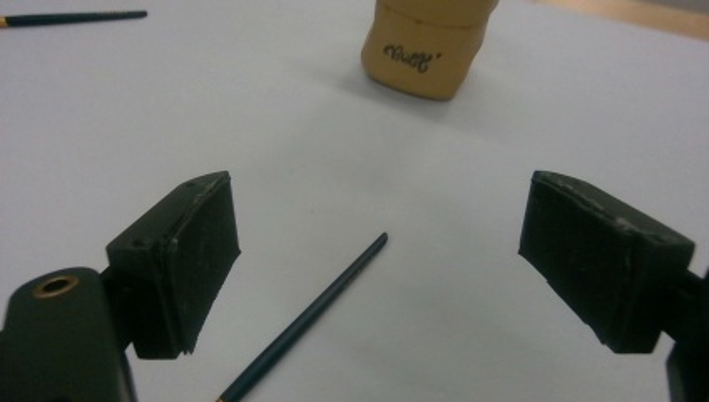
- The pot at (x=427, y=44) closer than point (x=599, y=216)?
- nope
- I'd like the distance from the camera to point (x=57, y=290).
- 6.1 cm
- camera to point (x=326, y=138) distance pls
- 24.3 cm
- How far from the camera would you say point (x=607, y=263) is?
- 7.4 cm
